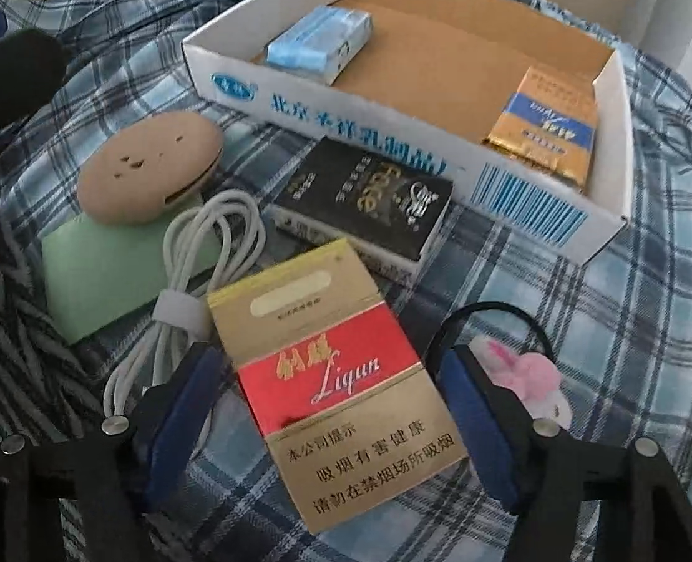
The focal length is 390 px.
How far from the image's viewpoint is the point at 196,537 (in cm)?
11.0

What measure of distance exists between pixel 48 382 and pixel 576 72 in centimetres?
37.2

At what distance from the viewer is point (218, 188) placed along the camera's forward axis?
178 mm

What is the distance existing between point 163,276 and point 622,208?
19.5 cm

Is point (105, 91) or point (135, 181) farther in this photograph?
point (105, 91)

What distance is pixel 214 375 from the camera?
0.102 metres

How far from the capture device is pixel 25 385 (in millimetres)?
104

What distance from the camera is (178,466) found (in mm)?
73

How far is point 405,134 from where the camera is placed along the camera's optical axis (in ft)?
0.499

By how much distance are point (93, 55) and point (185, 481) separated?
0.322m

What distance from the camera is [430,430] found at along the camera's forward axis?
10.9 centimetres

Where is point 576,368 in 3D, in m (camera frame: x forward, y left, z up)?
(0.139, -0.098, -0.039)

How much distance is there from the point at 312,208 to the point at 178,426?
3.77 inches

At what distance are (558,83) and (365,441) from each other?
0.228 metres

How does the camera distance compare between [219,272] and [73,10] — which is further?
[73,10]

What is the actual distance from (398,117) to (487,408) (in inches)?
4.59

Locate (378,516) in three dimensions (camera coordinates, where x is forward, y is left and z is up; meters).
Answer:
(0.117, -0.012, -0.084)

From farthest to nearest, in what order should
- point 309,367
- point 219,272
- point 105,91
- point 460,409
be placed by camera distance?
point 105,91, point 219,272, point 309,367, point 460,409

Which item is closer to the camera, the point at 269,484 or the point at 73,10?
the point at 269,484

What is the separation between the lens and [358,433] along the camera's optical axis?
10.9 centimetres

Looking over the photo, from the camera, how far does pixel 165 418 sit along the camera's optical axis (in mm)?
75

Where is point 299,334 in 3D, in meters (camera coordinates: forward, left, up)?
(0.122, 0.015, -0.017)

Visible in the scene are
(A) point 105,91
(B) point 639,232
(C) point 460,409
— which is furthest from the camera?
(A) point 105,91
